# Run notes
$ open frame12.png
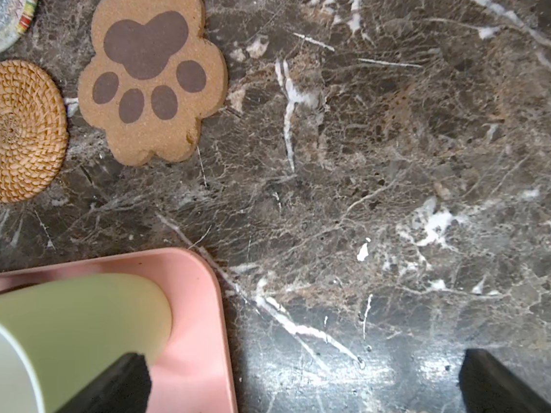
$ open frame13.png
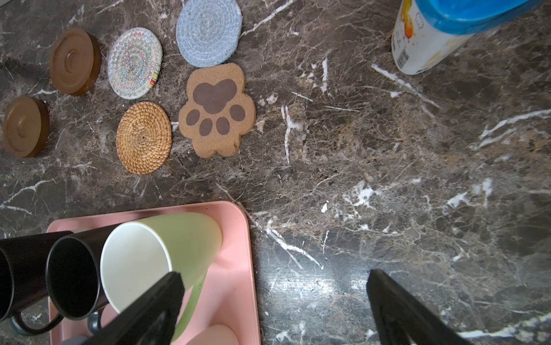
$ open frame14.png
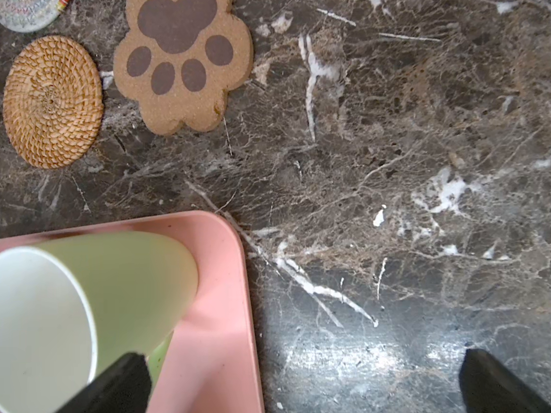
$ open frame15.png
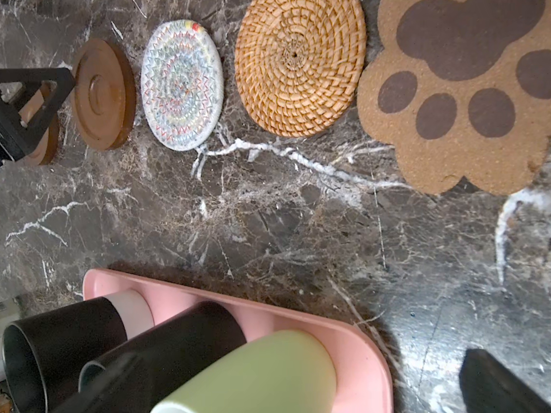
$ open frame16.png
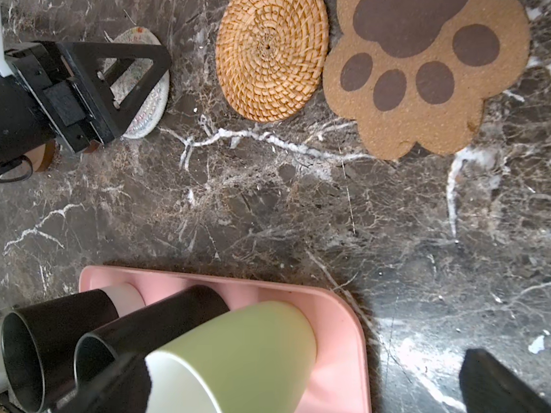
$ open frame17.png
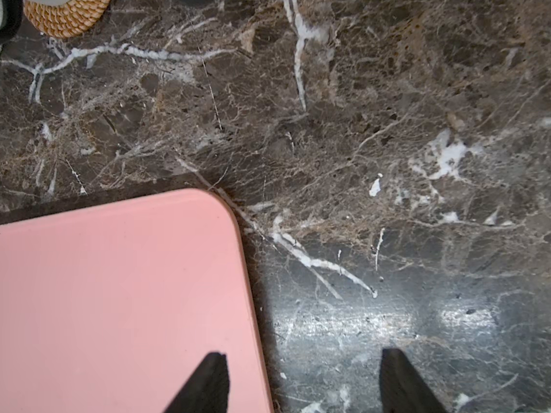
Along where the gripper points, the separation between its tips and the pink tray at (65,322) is 15 cm.
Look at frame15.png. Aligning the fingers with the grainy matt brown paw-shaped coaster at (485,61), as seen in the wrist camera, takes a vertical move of 6 cm up.
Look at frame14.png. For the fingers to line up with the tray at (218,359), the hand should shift 6 cm to the left.
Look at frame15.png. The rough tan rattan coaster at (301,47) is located 19 cm from the end effector's fingertips.
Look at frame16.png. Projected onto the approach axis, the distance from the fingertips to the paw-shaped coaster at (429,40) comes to 14 cm.
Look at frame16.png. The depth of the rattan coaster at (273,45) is 25 cm.
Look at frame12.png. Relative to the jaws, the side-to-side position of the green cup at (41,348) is 11 cm to the left.
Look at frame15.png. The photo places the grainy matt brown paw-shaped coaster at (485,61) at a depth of 17 cm.
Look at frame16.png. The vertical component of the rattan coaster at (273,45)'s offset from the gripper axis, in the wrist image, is 6 cm up.
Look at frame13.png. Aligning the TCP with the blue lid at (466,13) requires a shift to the right.
